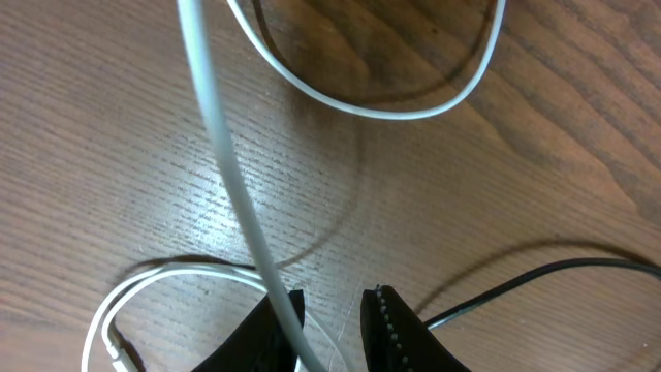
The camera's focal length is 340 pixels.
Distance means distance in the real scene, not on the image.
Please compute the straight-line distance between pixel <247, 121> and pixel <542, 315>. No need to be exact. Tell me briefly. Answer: Pixel <247, 121> and pixel <542, 315> sit about 199 mm from each other.
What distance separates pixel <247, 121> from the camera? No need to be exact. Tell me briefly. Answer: The camera sees pixel <247, 121> at a depth of 146 mm.
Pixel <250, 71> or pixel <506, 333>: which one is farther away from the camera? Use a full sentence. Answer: Between pixel <250, 71> and pixel <506, 333>, the object deeper in the scene is pixel <506, 333>.
